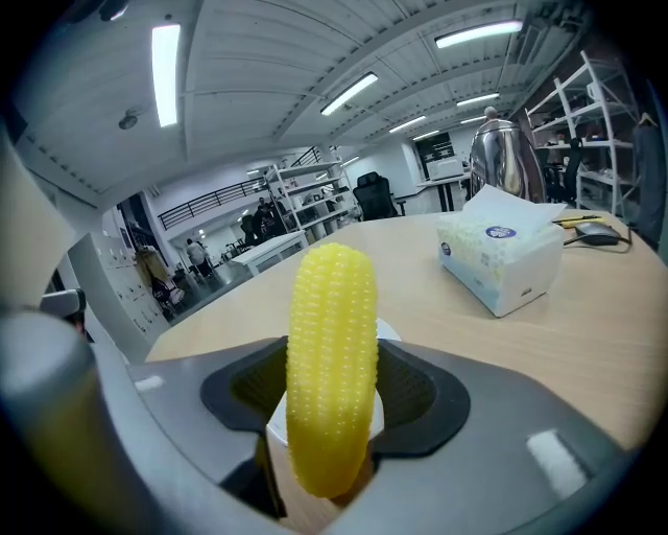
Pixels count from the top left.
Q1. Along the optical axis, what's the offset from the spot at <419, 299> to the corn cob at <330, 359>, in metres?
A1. -0.11 m

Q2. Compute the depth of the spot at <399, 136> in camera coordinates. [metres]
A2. 4.39 m

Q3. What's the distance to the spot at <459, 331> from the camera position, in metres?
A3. 0.12 m

